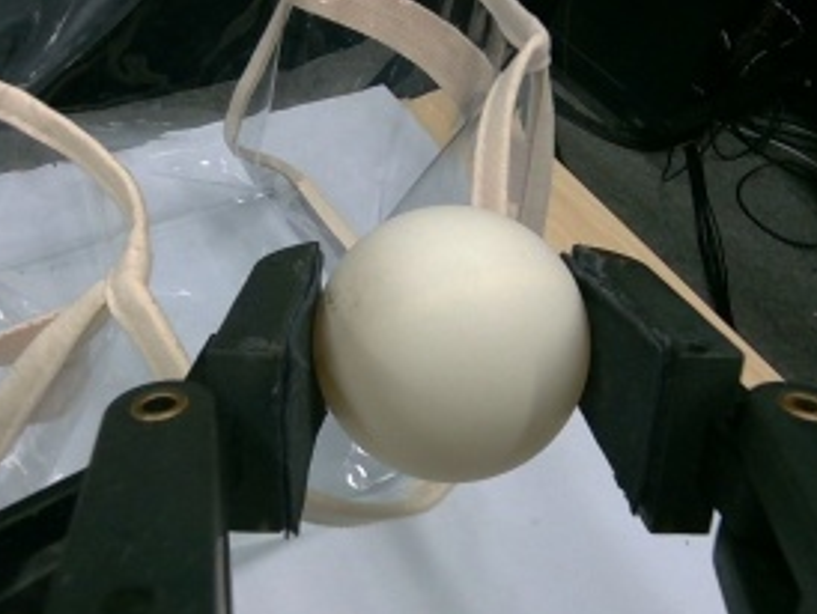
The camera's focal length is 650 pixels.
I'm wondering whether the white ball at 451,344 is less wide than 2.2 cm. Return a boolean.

False

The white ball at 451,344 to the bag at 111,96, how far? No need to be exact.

Approximately 29 cm.

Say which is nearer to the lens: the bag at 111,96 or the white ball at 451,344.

The white ball.

